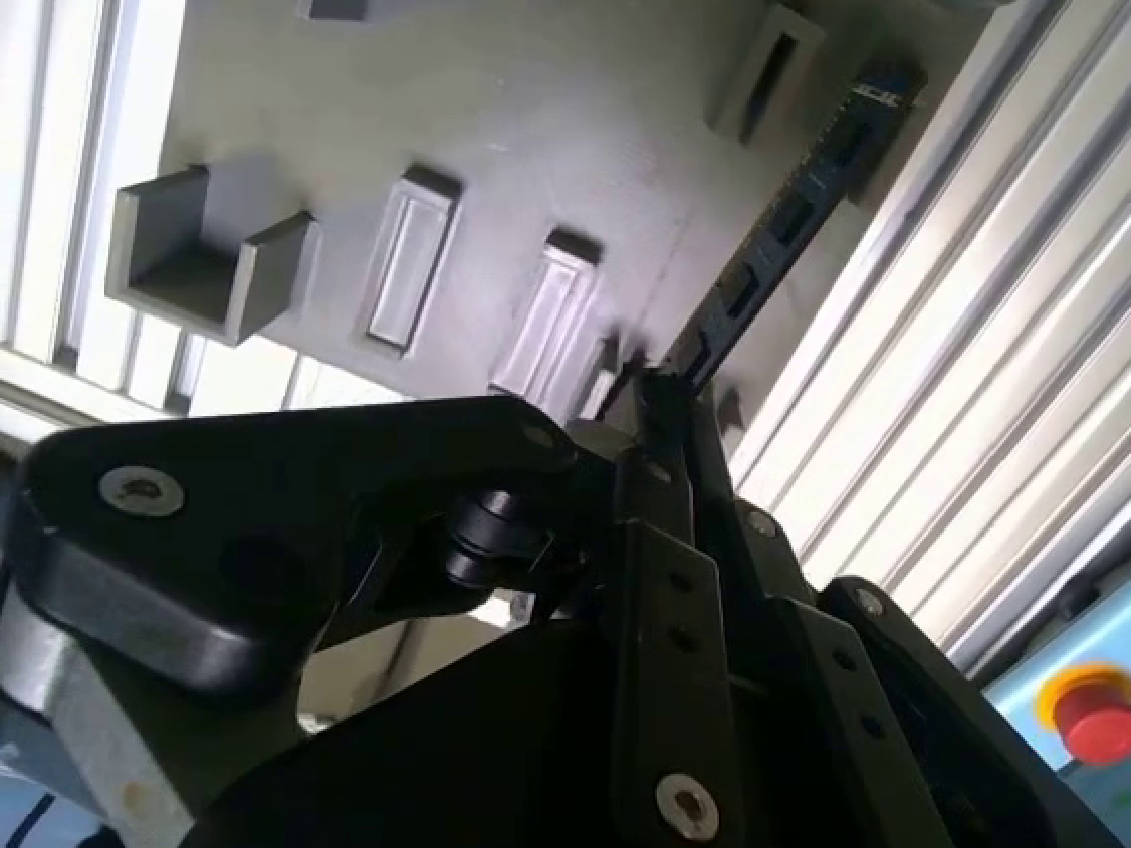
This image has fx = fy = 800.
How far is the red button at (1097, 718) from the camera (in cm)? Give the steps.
Real size ≈ 2.9 cm
Opposite edges: (1081, 686), (1118, 760)
Size in the image = √((1118 - 1081)² + (760 - 686)²) = 83 px
Depth = focal length × real size / size in the image = 800 × 2.9 / 83 = 28.0 cm
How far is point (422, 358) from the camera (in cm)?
27.0
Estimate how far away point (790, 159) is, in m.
0.238
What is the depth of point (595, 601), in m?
0.094
